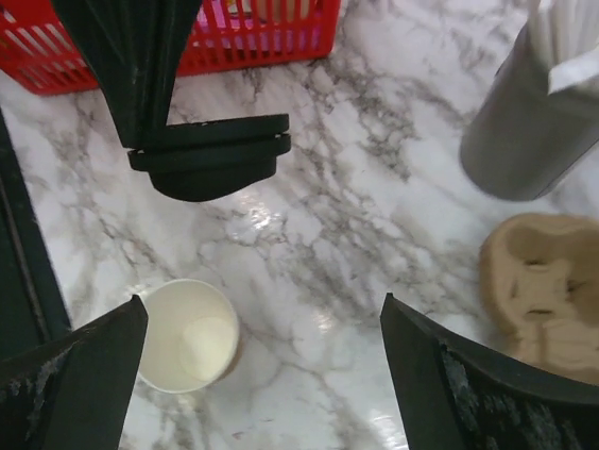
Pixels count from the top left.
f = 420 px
how far is the cup at <192, 330> away from the gripper tips
[A] 27.8 centimetres
[B] 19.7 centimetres

[A]

